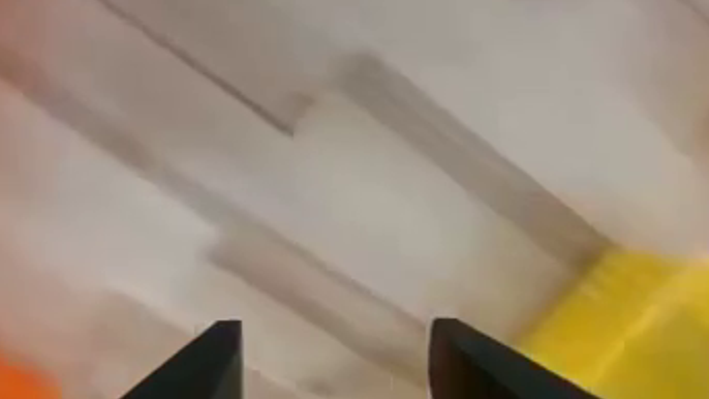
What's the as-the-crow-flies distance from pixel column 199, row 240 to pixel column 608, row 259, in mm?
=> 168 millimetres
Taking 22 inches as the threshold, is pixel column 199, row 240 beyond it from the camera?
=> No
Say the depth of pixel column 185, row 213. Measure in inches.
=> 10.1 inches
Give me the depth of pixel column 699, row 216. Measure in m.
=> 0.287 metres
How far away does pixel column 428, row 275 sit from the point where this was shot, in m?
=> 0.277 metres
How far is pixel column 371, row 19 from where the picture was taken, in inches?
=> 9.8 inches
